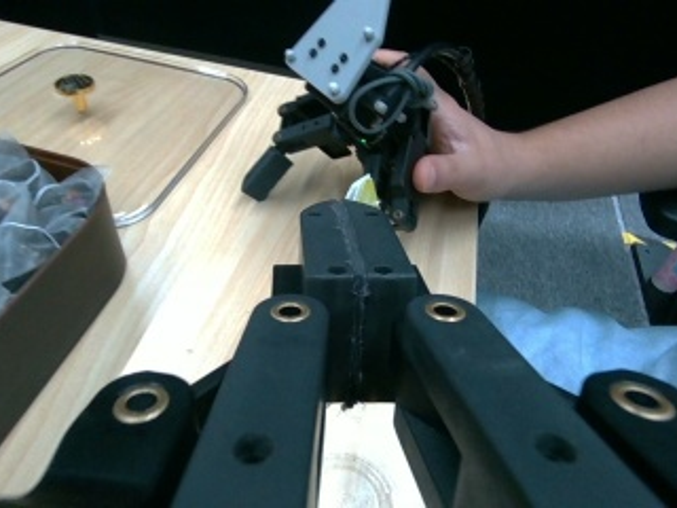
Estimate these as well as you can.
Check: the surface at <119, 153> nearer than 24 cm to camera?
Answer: no
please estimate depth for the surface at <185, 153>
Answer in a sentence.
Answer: Seen from the camera, the surface at <185, 153> lies at a depth of 38.3 cm.
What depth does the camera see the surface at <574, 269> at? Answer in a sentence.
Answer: In this image, the depth of the surface at <574, 269> is roughly 133.6 cm.
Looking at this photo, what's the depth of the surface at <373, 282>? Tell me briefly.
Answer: The scene depth at the surface at <373, 282> is 9.0 cm.
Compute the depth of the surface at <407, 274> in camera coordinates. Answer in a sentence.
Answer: From the lens, the surface at <407, 274> is about 9.2 cm away.
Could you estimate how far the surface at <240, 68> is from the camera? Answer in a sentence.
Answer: The surface at <240, 68> appears at a camera distance of 50.4 cm.
